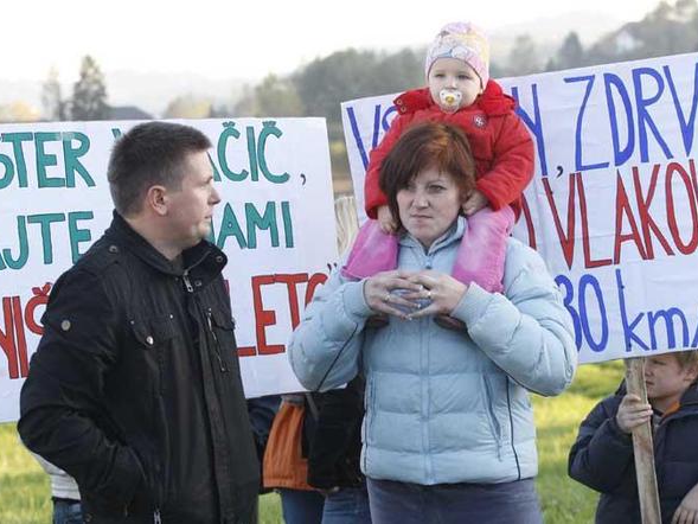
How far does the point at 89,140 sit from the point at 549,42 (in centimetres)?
3336

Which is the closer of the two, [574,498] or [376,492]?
[376,492]

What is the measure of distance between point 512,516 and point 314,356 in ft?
2.34

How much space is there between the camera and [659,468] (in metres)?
9.64

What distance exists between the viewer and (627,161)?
9622mm

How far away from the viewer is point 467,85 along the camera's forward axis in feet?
28.3

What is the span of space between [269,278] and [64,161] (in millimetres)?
802

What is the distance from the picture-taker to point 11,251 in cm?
931

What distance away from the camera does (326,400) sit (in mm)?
9586

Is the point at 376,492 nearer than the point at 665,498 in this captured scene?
Yes

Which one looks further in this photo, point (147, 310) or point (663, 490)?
point (663, 490)

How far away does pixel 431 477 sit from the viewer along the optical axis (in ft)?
25.4

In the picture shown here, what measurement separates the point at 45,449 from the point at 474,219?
4.93ft

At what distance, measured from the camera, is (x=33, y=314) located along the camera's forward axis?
9.30 meters

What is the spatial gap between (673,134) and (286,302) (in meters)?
1.39

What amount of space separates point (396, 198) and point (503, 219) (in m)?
0.34

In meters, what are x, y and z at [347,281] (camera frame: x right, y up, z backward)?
(0.00, -0.05, -8.16)

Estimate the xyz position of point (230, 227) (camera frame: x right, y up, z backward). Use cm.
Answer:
(-39, 12, -980)

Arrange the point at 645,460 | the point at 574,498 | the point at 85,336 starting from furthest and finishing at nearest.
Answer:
the point at 574,498 > the point at 645,460 > the point at 85,336

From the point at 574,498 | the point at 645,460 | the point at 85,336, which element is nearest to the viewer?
the point at 85,336

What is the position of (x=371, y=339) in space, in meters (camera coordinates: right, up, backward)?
(0.06, -0.21, -8.08)

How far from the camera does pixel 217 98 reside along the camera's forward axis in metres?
37.4

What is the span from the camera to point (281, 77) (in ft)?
121
